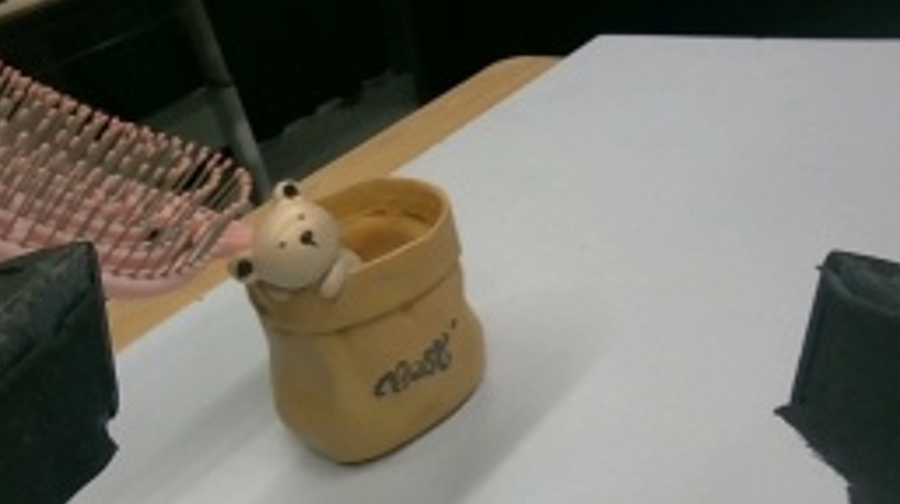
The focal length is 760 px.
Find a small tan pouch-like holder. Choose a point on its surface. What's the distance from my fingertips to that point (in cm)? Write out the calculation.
Where the fingertips would meet: at (466, 325), depth ≈ 11.2 cm
Small tan pouch-like holder: at (376, 351), depth ≈ 25.5 cm
Forward = object depth − fingertip depth = 25.5 − 11.2 = 14.3 cm
Right of the fingertips ≈ -1.7 cm
Down from the fingertips ≈ 1.1 cm
Straight-line distance = √(forward² + right² + down²) = √(14.3² + (-1.7)² + 1.1²) = 14.4 cm
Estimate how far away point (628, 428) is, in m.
0.266
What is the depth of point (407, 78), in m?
2.567
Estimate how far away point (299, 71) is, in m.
2.388
